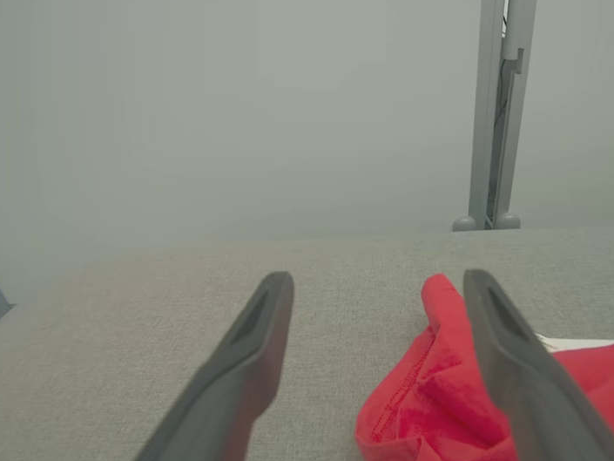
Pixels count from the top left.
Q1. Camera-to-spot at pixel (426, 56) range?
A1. About 23.6in.

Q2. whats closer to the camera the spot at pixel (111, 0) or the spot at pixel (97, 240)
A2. The spot at pixel (111, 0).

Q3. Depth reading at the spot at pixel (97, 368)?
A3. About 12.8in.

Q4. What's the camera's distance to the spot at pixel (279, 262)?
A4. About 16.5in.

